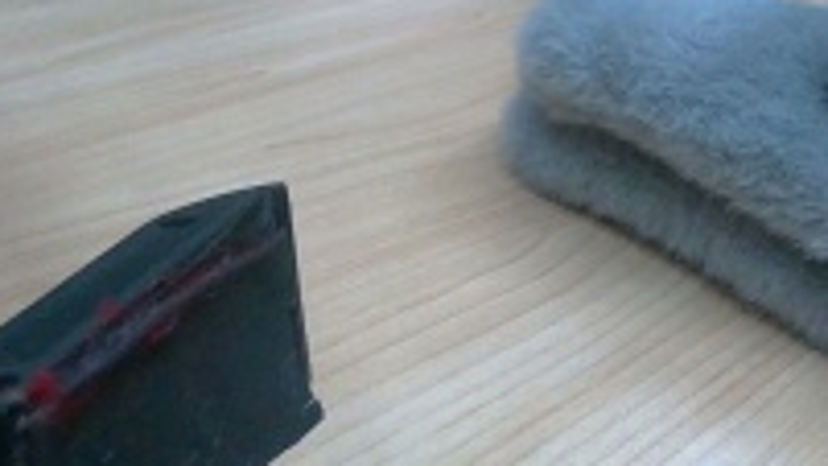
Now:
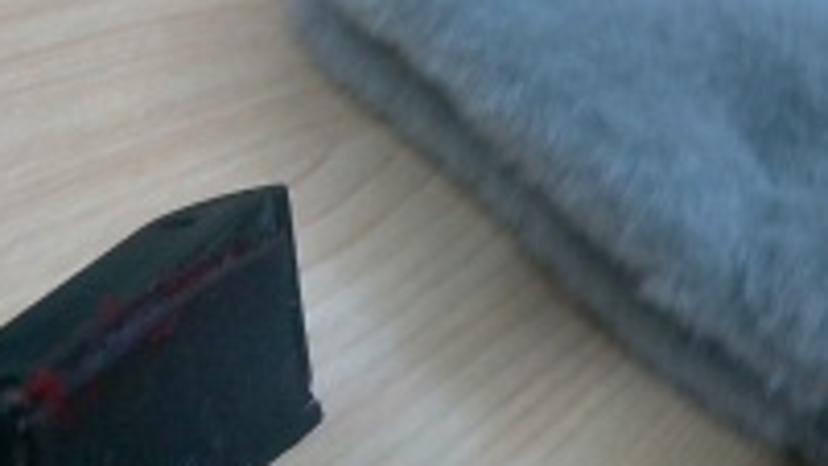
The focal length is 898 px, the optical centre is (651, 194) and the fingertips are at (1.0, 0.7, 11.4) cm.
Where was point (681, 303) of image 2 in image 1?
out of view
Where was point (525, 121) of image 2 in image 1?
[704, 131]
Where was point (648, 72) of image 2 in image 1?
[795, 84]
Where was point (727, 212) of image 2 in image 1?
out of view
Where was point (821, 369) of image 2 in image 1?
out of view
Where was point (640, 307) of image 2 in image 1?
[809, 275]
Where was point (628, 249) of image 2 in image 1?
[794, 211]
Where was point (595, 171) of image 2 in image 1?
[765, 152]
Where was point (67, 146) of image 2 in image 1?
[355, 245]
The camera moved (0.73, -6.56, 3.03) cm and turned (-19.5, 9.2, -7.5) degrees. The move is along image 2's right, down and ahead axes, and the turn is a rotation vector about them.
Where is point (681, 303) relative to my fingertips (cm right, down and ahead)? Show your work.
Same point in image 1: out of view, so can't triangulate
Depth by eye ≈ 15.5 cm
Right of the camera = (x - centre x) × depth / focal length = (681 - 651) × 15.5 / 898 = 0.5 cm
Down from the camera = (y - centre y) × depth / focal length = (303 - 194) × 15.5 / 898 = 1.9 cm
Offset = (right, down, depth) - fingertips = (0.5, 1.9, 15.5) - (1.0, 0.7, 11.4) = (-0.5, 1.2, 4.1) cm
Between the fingers? no
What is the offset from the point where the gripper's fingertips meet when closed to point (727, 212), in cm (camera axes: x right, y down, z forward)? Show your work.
Same point in image 1: out of view, so can't triangulate
Depth by eye ≈ 15.3 cm
Right of the camera = (x - centre x) × depth / focal length = (727 - 651) × 15.3 / 898 = 1.3 cm
Down from the camera = (y - centre y) × depth / focal length = (212 - 194) × 15.3 / 898 = 0.3 cm
Offset = (right, down, depth) - fingertips = (1.3, 0.3, 15.3) - (1.0, 0.7, 11.4) = (0.3, -0.4, 3.9) cm
Between the fingers? no
